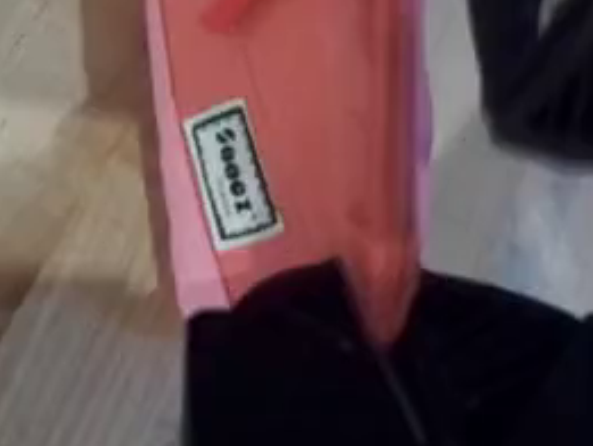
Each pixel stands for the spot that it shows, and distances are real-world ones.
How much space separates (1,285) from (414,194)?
120 millimetres

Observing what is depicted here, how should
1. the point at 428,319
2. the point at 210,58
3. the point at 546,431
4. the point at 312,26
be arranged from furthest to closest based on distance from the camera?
the point at 210,58 → the point at 312,26 → the point at 428,319 → the point at 546,431

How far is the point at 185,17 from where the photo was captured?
0.211m

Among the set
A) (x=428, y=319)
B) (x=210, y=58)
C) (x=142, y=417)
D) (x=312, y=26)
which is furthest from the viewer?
(x=142, y=417)

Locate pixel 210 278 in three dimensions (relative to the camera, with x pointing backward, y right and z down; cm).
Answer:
(-22.7, -2.4, 1.5)

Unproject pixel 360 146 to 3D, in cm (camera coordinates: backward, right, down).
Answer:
(-18.5, 1.3, -1.7)

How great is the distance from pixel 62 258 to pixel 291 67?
90mm

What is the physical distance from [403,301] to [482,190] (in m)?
0.144

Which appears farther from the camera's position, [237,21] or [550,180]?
[550,180]

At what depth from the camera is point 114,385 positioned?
9.31 inches

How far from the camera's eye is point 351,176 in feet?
0.608

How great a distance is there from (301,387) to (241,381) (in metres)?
0.010

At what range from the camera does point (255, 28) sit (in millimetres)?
204

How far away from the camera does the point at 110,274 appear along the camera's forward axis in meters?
0.241

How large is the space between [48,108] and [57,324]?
0.065 m

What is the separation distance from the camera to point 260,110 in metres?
0.211

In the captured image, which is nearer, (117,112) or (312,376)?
(312,376)

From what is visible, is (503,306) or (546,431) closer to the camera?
(546,431)

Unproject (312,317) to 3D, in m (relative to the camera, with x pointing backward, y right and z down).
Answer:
(-0.165, 0.003, 0.019)

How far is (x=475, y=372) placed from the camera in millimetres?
161

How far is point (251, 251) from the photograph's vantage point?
22.4 cm

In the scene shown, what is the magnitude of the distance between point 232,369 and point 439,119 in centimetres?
18.3

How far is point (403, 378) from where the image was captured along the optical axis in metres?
0.155
